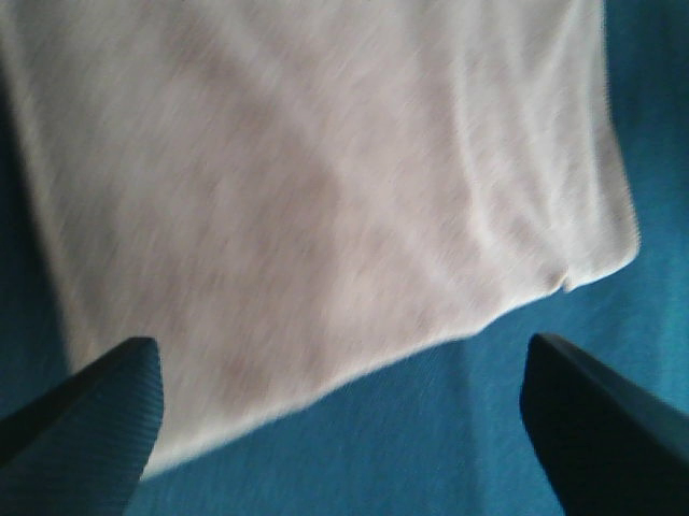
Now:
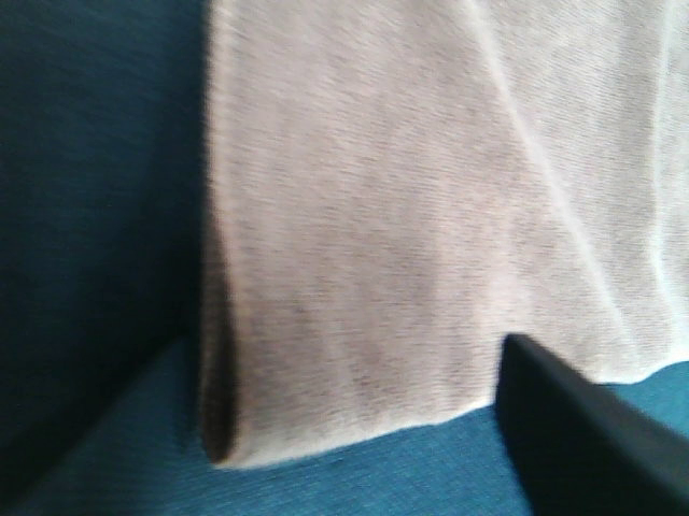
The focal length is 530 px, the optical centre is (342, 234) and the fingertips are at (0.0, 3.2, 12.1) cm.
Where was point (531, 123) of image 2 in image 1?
[343, 146]
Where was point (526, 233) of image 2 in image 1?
[358, 238]
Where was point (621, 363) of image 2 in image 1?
[458, 322]
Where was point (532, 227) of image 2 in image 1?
[361, 231]
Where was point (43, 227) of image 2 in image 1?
out of view
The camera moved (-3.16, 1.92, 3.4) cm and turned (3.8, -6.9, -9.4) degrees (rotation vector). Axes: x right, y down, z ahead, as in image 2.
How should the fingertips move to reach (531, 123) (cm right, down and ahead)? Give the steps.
Same point in image 1: (343, 146)
Lens distortion: small
Corrected for the turn = (343, 146) rotated by (-3.8, 6.9, 9.4) degrees = (418, 188)
Parallax in x = 418 - 531 = -113 px
Pixels from centre = 418 - 342 = 76 px
Depth = (focal length * move right - pixels from centre * move ahead) / parallax = (530 * (-3.16) - 76 * 3.4) / (-113) = (-1674.8 - 258.4) / (-113) = -1933.2 / (-113) = 17.1 cm
Right of the camera = (x - centre x) * depth / focal length = (531 - 342) * 17.1 / 530 = 6.1 cm
Down from the camera = (y - centre y) * depth / focal length = (123 - 234) * 17.1 / 530 = -3.6 cm
From the fingertips = (right, down, depth) - fingertips = (6.1, -3.6, 17.1) - (0.0, 3.2, 12.1) = (6.1, -6.8, 5.0) cm
Would closing now pinch that exact spot? no
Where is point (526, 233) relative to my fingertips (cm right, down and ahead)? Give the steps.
Same point in image 1: (358, 238)
Lens distortion: small
Corrected for the turn = (358, 238) rotated by (-3.8, 6.9, 9.4) degrees = (419, 281)
Parallax in x = 419 - 526 = -107 px
Pixels from centre = 419 - 342 = 77 px
Depth = (focal length * move right - pixels from centre * move ahead) / parallax = (530 * (-3.16) - 77 * 3.4) / (-107) = (-1674.8 - 261.8) / (-107) = -1936.6 / (-107) = 18.1 cm
Right of the camera = (x - centre x) * depth / focal length = (526 - 342) * 18.1 / 530 = 6.3 cm
Down from the camera = (y - centre y) * depth / focal length = (233 - 234) * 18.1 / 530 = 0.0 cm
From the fingertips = (right, down, depth) - fingertips = (6.3, 0.0, 18.1) - (0.0, 3.2, 12.1) = (6.3, -3.2, 6.0) cm
Would closing now pinch that exact spot? no
